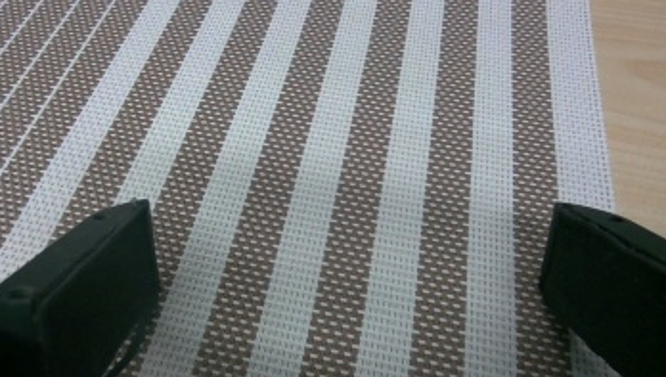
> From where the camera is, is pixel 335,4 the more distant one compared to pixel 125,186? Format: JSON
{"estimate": true}
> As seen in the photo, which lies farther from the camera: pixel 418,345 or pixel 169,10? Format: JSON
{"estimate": "pixel 169,10"}
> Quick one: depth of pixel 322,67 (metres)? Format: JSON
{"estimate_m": 0.130}
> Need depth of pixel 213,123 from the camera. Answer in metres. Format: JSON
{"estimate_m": 0.119}
